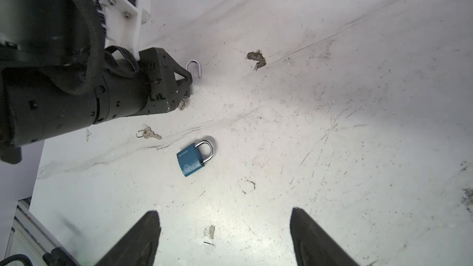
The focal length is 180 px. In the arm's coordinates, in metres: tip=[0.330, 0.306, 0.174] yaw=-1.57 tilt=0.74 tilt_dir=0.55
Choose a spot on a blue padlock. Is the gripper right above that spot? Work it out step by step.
Blue padlock: pixel (192, 161)
Going straight down, the gripper lands at: (271, 174)
Offset right in the image ≈ -0.114 m
Offset up in the image ≈ 0.013 m
Image right, in the arm's axes = (cos(yaw), sin(yaw)) = (cos(-1.57), sin(-1.57)) = (0.001, -1.000)
Image up, in the arm's axes = (-sin(yaw), cos(yaw)) = (1.000, 0.001)
Move = offset right * image right + offset up * image up = -0.114 * (0.001, -1.000) + 0.013 * (1.000, 0.001) = (0.013, 0.114) m
Goal = tip + move = (0.330, 0.306) + (0.013, 0.114) = (0.343, 0.420) m
Length of the move = sqrt(0.013^2 + 0.114^2) = 0.115 m
Lined up (within 0.02 m)? 0.115 >= 0.02, so no
